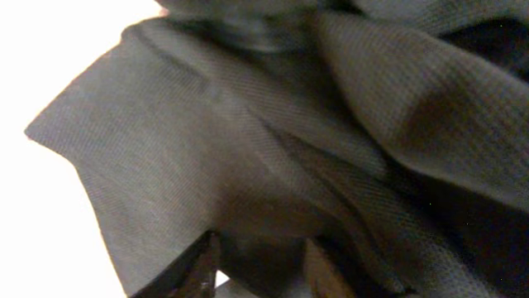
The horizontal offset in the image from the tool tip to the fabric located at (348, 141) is 2.5 centimetres right.
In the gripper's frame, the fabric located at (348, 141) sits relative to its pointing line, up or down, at 4.1 centimetres up.
